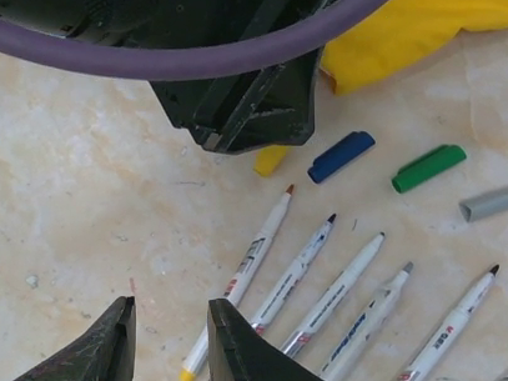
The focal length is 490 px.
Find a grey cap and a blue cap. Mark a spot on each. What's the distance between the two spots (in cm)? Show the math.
Grey cap: at (489, 204), depth: about 27.6 cm
Blue cap: at (353, 143), depth: about 29.2 cm
Difference in the image plane: about 8.2 cm
Depth difference = 29.2 - 27.6 = 1.6 cm
Total distance = sqrt(difference in the image plane^2 + depth difference^2) = sqrt(8.2^2 + 1.6^2) = 8.4 cm
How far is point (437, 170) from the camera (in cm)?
28.4
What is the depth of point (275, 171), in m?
0.31
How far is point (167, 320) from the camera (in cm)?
30.3
